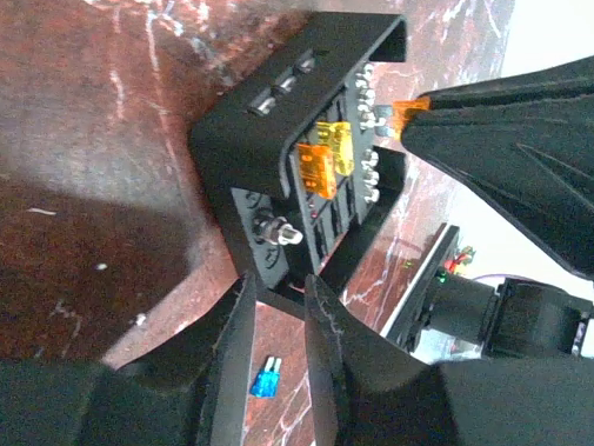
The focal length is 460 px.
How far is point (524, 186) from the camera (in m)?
0.144
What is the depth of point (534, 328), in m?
0.397
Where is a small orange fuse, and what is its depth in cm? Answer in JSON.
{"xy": [315, 157], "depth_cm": 13.8}
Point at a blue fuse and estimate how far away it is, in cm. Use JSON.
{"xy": [265, 384], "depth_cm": 21.5}
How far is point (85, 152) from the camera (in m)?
0.105
